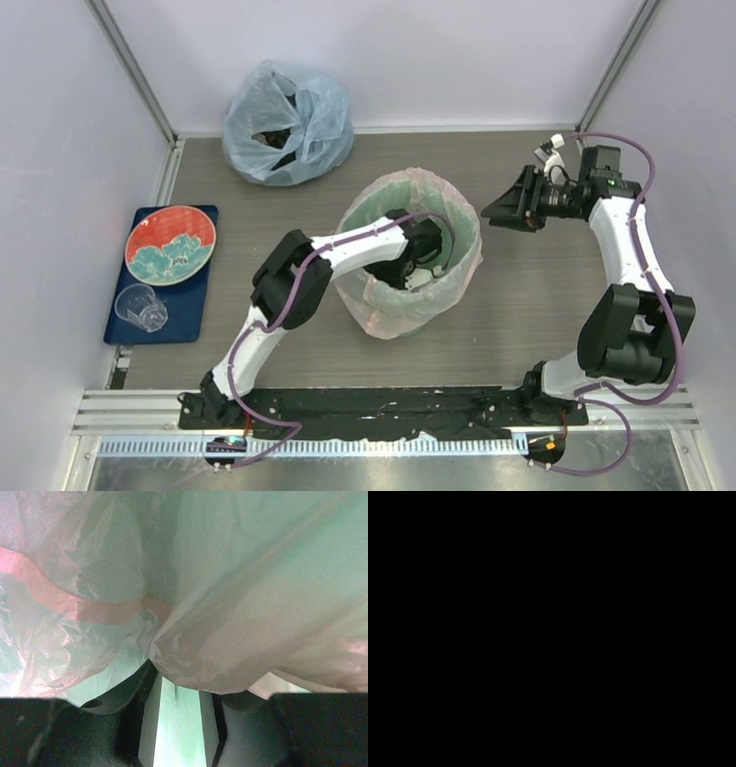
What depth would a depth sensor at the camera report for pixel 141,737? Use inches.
3.1 inches

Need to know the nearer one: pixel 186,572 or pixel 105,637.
pixel 186,572

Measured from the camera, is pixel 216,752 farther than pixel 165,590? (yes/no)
no

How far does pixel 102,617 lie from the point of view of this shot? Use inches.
4.5 inches

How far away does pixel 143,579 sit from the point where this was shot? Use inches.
4.3 inches

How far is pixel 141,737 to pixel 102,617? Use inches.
2.4 inches

